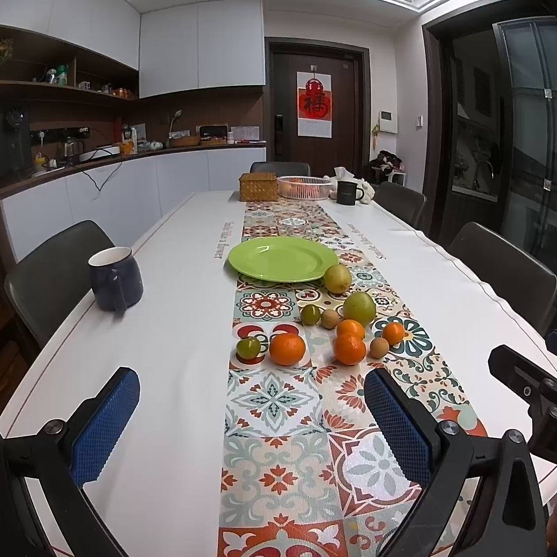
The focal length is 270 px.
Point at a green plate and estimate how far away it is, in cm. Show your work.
Location: (282, 258)
Edges: (227, 259), (338, 259)
Size in the image = 338 - 227 = 111 px
Real size ≈ 22.2 cm
Depth = focal length · real size / size in the image = 270 · 22.2 / 111 = 54.0 cm
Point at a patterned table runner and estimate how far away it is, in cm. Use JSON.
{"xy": [277, 435], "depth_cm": 23.7}
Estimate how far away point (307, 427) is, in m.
0.24
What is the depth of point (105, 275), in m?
0.38
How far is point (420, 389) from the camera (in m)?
0.27
